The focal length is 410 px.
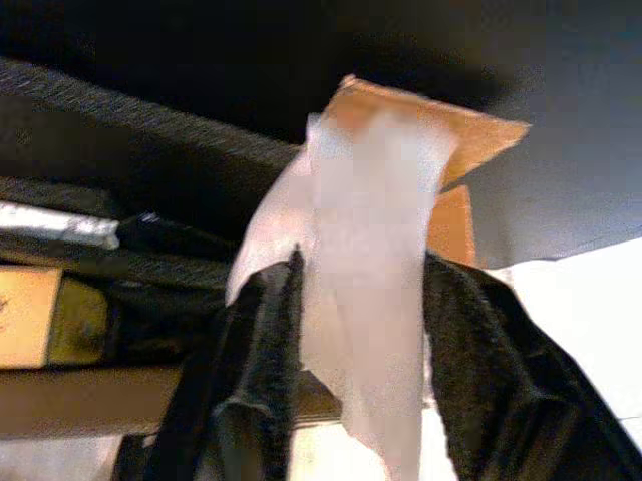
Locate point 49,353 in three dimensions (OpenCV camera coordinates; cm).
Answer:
(-21.1, 9.2, 30.9)

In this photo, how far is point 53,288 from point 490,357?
0.34 metres

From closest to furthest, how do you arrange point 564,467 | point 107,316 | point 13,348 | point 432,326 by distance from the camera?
point 564,467 < point 432,326 < point 13,348 < point 107,316

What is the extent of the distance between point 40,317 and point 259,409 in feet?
1.06

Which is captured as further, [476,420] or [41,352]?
[41,352]

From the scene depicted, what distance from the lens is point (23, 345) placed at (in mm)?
300

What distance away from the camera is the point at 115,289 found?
0.39 metres

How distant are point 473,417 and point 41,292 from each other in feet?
1.13

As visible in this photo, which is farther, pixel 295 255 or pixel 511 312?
pixel 295 255

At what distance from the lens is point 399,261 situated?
0.10 meters

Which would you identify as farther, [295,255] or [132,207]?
[132,207]

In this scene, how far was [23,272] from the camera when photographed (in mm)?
313

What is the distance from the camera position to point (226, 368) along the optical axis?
6.5 cm

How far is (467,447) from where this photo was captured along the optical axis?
0.07 m

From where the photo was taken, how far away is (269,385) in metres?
0.07

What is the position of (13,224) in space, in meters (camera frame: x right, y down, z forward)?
(-0.238, -0.007, 0.309)

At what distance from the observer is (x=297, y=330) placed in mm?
82

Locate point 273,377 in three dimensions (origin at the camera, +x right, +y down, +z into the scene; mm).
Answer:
(-8, 24, 68)

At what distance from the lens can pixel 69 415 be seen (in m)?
0.27

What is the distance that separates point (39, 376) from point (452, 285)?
35.5cm

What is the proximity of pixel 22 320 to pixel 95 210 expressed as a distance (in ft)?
0.33

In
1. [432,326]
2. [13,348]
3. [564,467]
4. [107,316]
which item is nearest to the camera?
[564,467]
